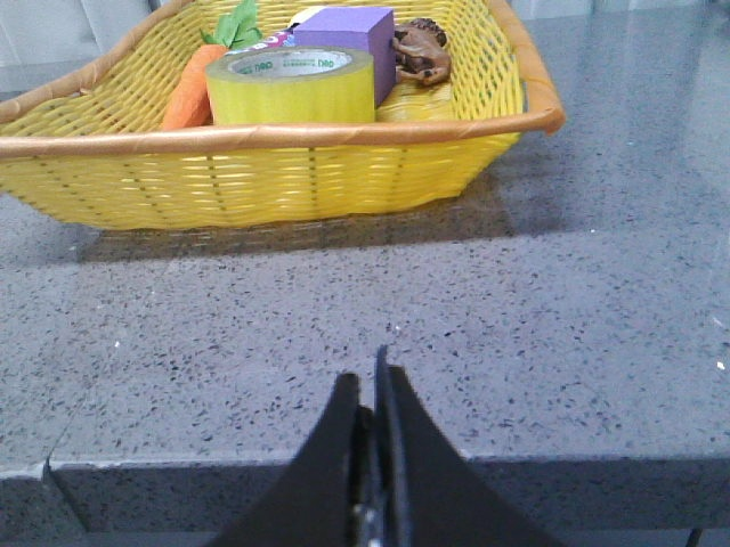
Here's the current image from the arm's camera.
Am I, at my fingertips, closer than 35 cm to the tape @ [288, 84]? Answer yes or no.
yes
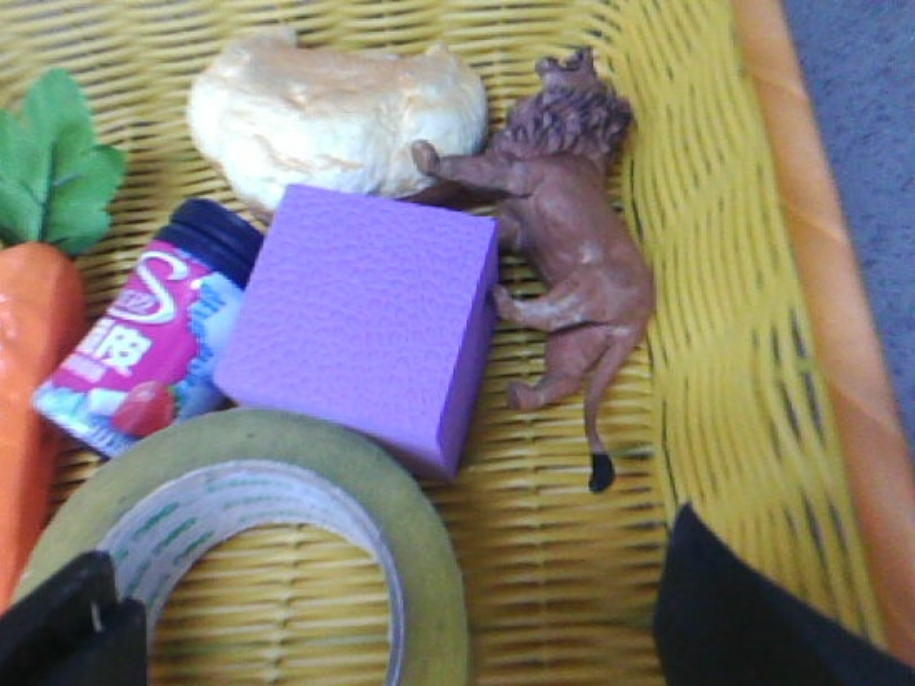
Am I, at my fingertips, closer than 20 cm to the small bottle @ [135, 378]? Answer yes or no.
yes
